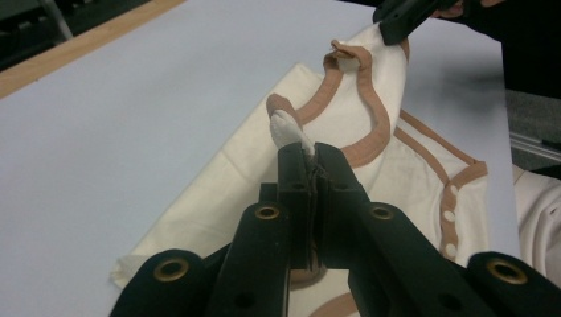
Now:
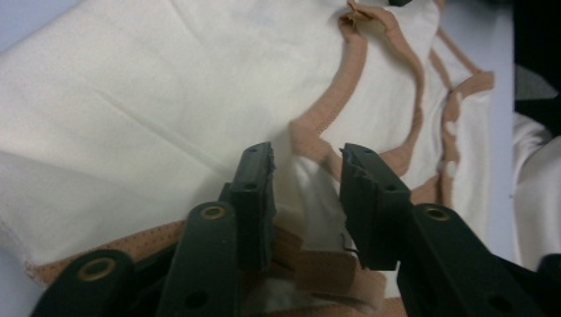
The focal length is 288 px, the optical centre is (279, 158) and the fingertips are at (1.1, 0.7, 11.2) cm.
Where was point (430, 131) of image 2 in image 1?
[431, 221]
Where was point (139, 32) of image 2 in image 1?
[214, 186]
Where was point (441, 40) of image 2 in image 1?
[436, 141]
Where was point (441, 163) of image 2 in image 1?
[441, 246]
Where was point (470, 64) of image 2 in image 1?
[465, 156]
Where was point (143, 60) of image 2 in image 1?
[216, 200]
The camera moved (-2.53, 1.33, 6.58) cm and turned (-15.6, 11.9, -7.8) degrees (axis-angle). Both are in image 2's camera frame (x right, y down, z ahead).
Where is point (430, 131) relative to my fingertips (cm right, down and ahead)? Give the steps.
Same point in image 1: (431, 221)
Lens distortion: small
Without the rotation = (431, 221) rotated by (15.6, -11.9, 7.8) degrees = (354, 154)
Shift in x = 354 - 430 = -76 px
Pixels from centre = 354 - 279 = 75 px
Depth = (focal length * move right - pixels from centre * move ahead) / shift = (288 * (-2.53) - 75 * 6.58) / (-76) = (-728.64 - 493.5) / (-76) = -1222.14 / (-76) = 16.1 cm
Right of the camera ~ 8.6 cm
Down from the camera ~ -1.5 cm
Offset = (right, down, depth) - fingertips = (8.6, -1.5, 16.1) - (1.1, 0.7, 11.2) = (7.5, -2.2, 4.9) cm
Is that point where the fingertips would close? no
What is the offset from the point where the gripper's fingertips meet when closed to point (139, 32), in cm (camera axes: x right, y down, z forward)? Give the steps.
Same point in image 1: (214, 186)
Lens distortion: small
Without the rotation = (214, 186) rotated by (15.6, -11.9, 7.8) degrees = (147, 92)
Shift in y = 92 - 32 = 60 px
Pixels from centre = 92 - 158 = -66 px
Depth = (focal length * move down - pixels from centre * move ahead) / shift = (288 * 1.33 - (-66) * 6.58) / 60 = (383.04 - (-434.28)) / 60 = 817.32 / 60 = 13.6 cm
Right of the camera = (x - centre x) * depth / focal length = (139 - 279) * 13.6 / 288 = -6.6 cm
Down from the camera = (y - centre y) * depth / focal length = (32 - 158) * 13.6 / 288 = -5.9 cm
Offset = (right, down, depth) - fingertips = (-6.6, -5.9, 13.6) - (1.1, 0.7, 11.2) = (-7.7, -6.6, 2.4) cm
Is that point where the fingertips would close? no
